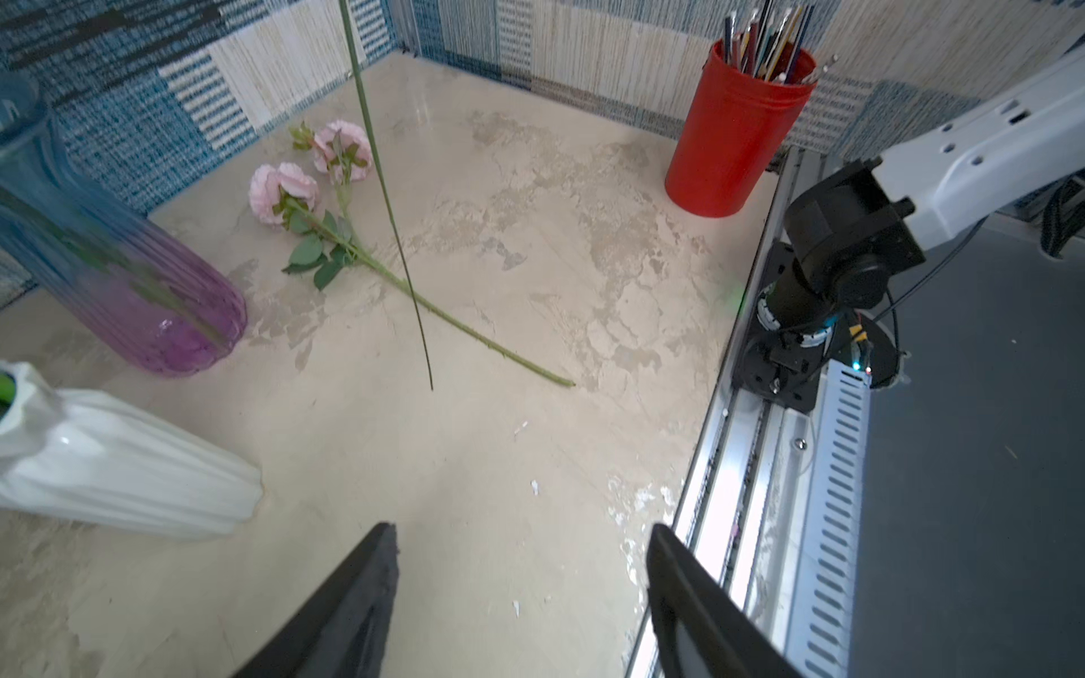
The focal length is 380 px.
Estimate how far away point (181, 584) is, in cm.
29.0
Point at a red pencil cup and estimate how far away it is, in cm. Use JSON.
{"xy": [743, 111], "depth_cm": 38.8}
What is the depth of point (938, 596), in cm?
28.3
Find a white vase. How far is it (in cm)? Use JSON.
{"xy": [96, 462], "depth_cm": 19.6}
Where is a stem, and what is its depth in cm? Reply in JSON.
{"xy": [352, 248], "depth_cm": 44.7}
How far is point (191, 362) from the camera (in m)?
0.360
